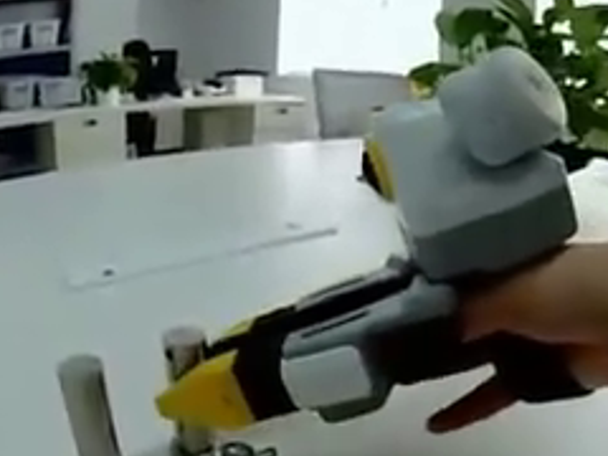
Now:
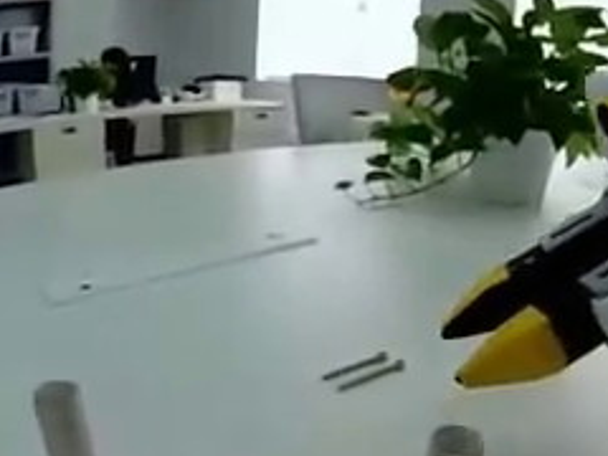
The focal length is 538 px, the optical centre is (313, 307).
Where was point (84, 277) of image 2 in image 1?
[106, 263]
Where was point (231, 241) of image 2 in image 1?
[251, 231]
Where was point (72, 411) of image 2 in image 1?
[94, 386]
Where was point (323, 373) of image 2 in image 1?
hidden
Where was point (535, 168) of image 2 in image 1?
hidden
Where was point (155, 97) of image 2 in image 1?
[176, 91]
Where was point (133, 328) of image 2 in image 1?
[154, 312]
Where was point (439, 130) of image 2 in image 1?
hidden
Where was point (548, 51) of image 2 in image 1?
[568, 49]
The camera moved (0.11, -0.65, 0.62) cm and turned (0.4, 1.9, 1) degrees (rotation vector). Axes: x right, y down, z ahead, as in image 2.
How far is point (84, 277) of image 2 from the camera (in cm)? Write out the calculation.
Match in image 1: (106, 263)
Lens distortion: too large to triangulate
Depth by eye ≈ 47.2 cm
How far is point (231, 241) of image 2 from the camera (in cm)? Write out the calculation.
Match in image 1: (251, 231)
Lens distortion: small
With the camera's turn undone = (251, 231) rotated by (-0.4, -1.9, -1) degrees = (232, 236)
Parallax in y = 236 - 241 = -5 px, too small to triangulate
Depth by eye ≈ 57.8 cm
